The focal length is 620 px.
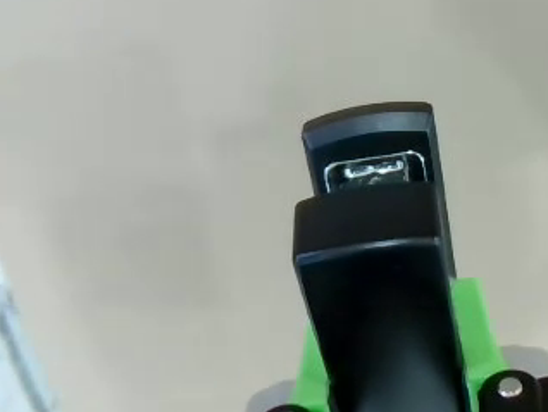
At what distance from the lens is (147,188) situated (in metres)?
0.24

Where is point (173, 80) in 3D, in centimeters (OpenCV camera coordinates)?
(-3.7, -4.5, 22.3)

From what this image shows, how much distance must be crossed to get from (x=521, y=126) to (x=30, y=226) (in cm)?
20.3

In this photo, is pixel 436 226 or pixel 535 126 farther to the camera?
pixel 535 126

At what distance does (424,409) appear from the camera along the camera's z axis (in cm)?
12.4

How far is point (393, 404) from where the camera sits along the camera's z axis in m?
0.12

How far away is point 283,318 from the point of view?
265 mm

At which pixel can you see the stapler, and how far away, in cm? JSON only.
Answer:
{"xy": [381, 312], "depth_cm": 11.5}

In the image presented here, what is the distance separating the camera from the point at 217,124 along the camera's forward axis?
0.23 metres

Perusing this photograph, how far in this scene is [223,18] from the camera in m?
0.21

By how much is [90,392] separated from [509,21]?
0.25 metres

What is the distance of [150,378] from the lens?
0.944ft

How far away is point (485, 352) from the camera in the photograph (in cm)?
11.4

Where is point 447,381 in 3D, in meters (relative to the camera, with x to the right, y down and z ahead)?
(0.034, 0.036, 0.120)

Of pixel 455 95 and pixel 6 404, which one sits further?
pixel 6 404

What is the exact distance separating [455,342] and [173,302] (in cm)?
17.0

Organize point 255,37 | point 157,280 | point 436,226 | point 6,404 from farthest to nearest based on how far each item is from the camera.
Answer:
point 6,404 → point 157,280 → point 255,37 → point 436,226

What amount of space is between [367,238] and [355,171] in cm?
3.5
